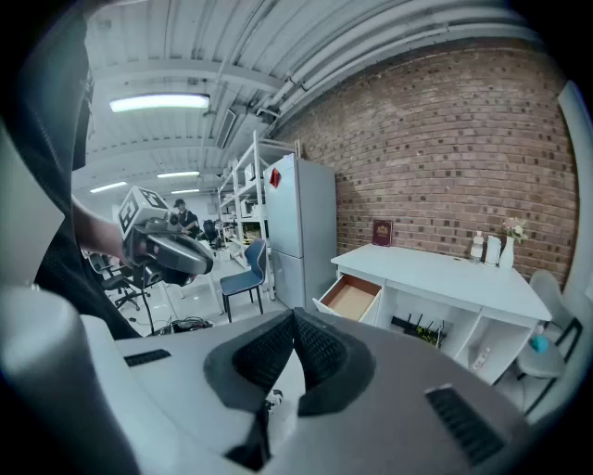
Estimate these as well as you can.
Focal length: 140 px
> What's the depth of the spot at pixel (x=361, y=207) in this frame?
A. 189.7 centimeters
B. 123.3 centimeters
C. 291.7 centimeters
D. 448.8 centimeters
B
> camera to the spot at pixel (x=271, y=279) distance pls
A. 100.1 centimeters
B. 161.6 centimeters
B
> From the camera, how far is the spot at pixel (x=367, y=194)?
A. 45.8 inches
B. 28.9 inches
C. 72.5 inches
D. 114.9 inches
A
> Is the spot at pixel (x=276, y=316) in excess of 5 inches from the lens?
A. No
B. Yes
A
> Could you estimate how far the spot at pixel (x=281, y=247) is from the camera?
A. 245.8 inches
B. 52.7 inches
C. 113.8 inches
B
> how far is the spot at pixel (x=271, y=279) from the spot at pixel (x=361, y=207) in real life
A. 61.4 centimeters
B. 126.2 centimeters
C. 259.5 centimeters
B
